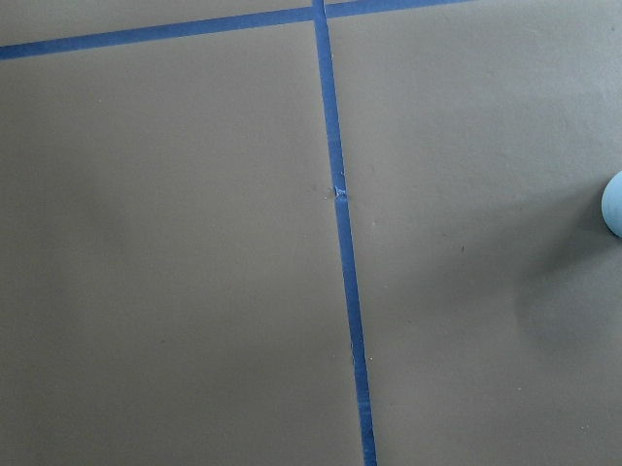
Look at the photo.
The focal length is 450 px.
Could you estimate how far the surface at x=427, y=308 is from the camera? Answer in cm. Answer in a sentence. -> In camera coordinates, the surface at x=427, y=308 has a depth of 35.1 centimetres.
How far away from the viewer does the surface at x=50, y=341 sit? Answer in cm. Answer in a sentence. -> The distance from the camera to the surface at x=50, y=341 is 35.5 centimetres.
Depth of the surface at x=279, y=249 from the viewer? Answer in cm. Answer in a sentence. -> Relative to the camera, the surface at x=279, y=249 sits at a depth of 34.8 centimetres.
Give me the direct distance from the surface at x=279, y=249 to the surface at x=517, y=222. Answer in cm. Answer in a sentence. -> The Euclidean distance from the surface at x=279, y=249 to the surface at x=517, y=222 measures 18.3 centimetres.
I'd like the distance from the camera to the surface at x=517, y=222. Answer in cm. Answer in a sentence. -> The range from the camera to the surface at x=517, y=222 is 34.5 centimetres.
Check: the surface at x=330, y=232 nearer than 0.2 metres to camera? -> no
